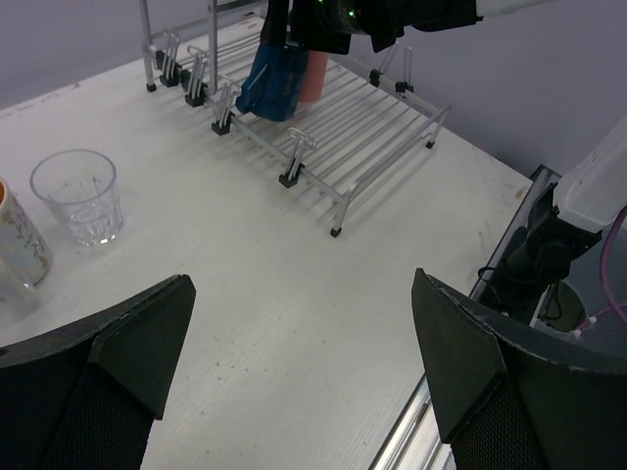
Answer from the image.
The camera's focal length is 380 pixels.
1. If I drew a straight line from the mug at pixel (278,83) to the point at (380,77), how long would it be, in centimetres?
25.8 centimetres.
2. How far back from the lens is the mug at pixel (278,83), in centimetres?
52.5 centimetres.
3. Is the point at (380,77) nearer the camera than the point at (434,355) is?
No.
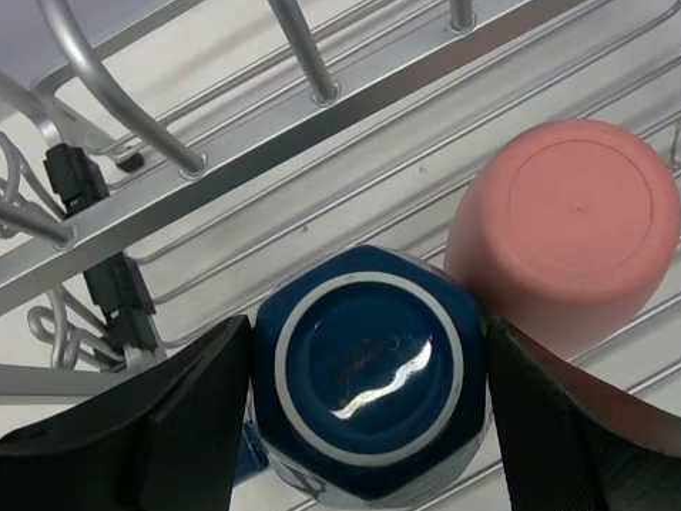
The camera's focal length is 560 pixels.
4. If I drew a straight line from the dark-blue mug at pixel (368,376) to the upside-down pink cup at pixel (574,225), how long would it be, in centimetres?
6.7 centimetres.
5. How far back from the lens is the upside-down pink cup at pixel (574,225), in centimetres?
14.3 centimetres.
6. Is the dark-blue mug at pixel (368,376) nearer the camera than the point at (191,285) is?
Yes.
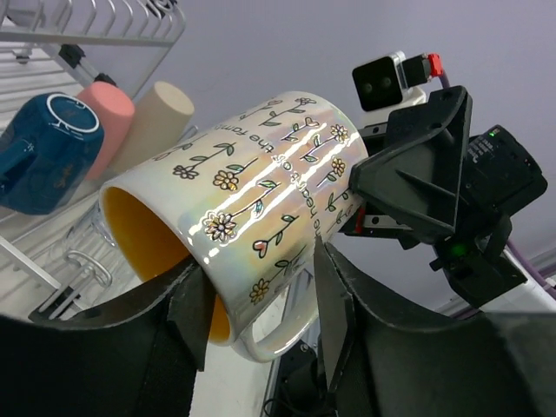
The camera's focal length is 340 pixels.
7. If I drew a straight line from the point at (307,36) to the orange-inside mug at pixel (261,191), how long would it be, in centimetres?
52.1 centimetres.
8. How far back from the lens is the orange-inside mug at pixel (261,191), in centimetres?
13.4 centimetres.
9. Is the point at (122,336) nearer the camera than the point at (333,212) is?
Yes.
